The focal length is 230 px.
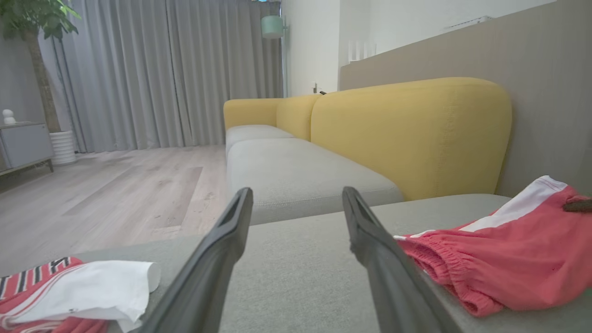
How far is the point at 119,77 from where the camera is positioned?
3.022 metres

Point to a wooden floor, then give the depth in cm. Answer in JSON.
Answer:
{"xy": [116, 194], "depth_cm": 159.5}

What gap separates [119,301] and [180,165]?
243.9cm

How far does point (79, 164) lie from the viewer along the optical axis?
7.988ft

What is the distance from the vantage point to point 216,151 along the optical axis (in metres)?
3.148

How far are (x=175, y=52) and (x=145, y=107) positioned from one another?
2.922ft

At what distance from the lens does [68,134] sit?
2.448 meters

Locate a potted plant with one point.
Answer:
(32, 28)

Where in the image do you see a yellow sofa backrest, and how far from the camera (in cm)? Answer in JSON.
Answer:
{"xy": [407, 134], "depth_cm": 78.5}

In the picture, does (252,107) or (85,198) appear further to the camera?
(252,107)

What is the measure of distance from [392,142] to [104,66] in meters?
3.859

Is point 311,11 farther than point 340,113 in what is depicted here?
Yes

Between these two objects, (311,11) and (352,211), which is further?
(311,11)

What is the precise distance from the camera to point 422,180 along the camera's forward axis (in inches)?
29.18

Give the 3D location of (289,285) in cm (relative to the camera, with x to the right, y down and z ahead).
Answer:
(-0.8, 13.2, 27.0)

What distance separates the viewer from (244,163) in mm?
959

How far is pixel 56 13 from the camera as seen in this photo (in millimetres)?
2081

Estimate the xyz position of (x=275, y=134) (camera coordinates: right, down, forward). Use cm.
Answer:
(-17.0, -35.4, 191.5)

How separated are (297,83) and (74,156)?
282.3 centimetres

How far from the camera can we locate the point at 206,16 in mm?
3136
